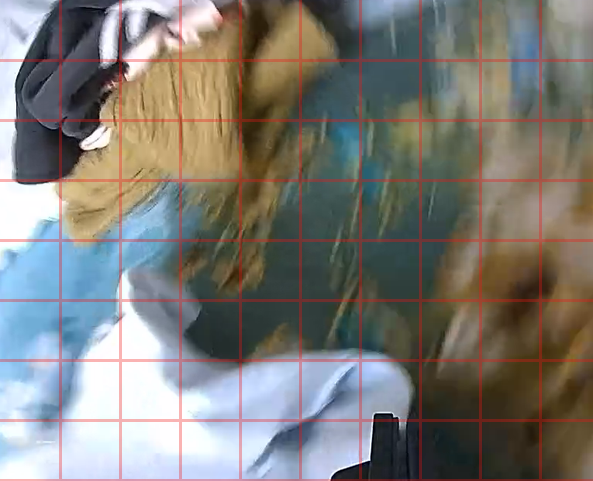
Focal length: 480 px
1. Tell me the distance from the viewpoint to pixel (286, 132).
325 mm
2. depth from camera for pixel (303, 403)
180 mm
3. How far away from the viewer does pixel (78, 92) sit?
302 mm
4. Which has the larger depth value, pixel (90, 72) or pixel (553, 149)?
Pixel (90, 72)
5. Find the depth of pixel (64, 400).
364 mm
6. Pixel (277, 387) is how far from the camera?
183 mm
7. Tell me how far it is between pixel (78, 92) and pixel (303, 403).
263 mm
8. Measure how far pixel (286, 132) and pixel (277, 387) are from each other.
193 mm
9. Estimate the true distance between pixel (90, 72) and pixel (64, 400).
263 mm
